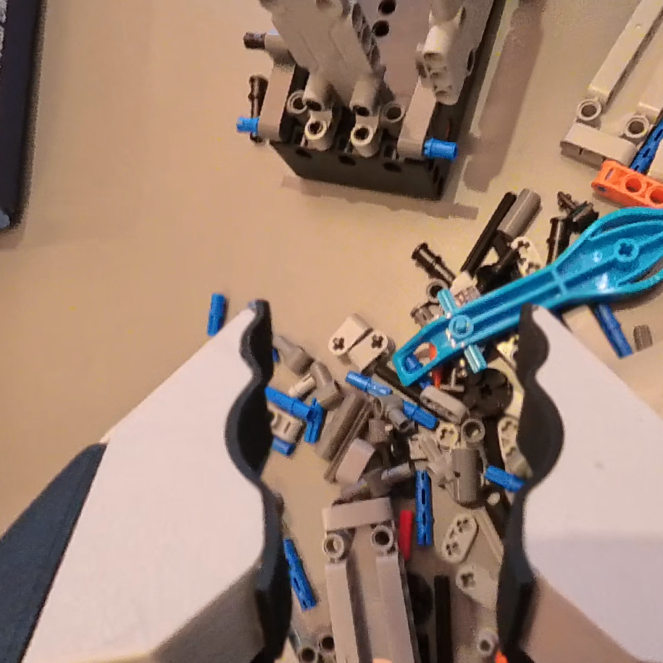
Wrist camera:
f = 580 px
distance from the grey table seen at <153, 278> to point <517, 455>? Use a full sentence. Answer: The real-world distance between the grey table seen at <153, 278> and point <517, 455> is approximately 0.156 m.
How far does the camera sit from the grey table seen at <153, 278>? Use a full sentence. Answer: From where the picture was taken, the grey table seen at <153, 278> is about 0.242 m away.
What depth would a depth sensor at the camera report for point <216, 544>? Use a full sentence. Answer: In this image, the depth of point <216, 544> is roughly 0.075 m.
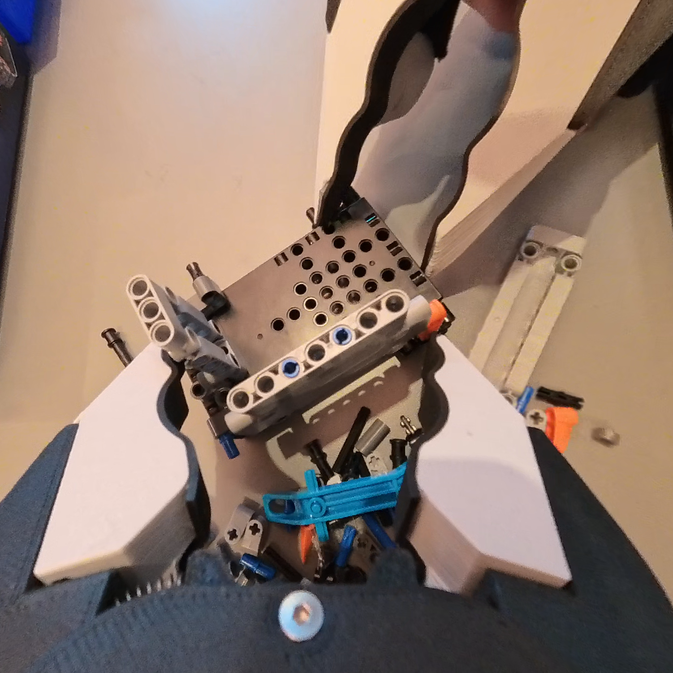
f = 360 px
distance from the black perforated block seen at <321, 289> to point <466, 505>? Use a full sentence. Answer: The real-world distance between the black perforated block seen at <321, 289> and point <466, 505> is approximately 0.103 m.
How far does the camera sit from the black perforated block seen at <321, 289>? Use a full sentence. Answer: From where the picture was taken, the black perforated block seen at <321, 289> is about 0.152 m away.
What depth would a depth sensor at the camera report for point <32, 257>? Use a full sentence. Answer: In this image, the depth of point <32, 257> is roughly 0.198 m.
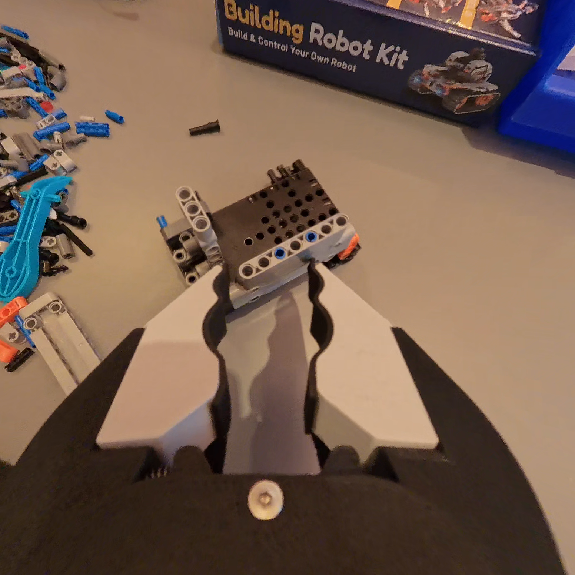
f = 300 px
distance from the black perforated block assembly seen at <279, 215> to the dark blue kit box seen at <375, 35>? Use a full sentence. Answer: The real-world distance between the black perforated block assembly seen at <279, 215> and the dark blue kit box seen at <375, 35> is approximately 0.156 m.
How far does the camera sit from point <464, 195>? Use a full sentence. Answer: From where the picture was taken, point <464, 195> is about 0.234 m away.
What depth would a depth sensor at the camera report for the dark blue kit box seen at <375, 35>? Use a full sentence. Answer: In this image, the depth of the dark blue kit box seen at <375, 35> is roughly 0.214 m.
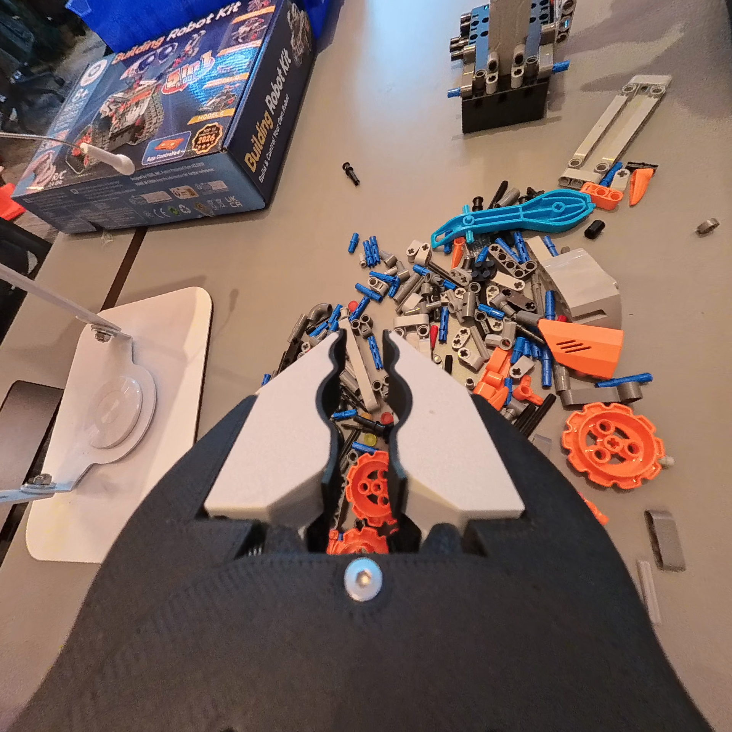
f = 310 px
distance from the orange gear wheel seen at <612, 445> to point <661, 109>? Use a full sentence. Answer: The real-world distance between the orange gear wheel seen at <612, 445> and point <661, 109> is approximately 0.225 m.
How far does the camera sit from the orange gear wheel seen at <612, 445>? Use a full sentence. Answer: From where the picture was taken, the orange gear wheel seen at <612, 445> is about 0.152 m away.
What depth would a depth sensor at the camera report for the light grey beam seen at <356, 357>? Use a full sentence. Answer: In this image, the depth of the light grey beam seen at <356, 357> is roughly 0.208 m.
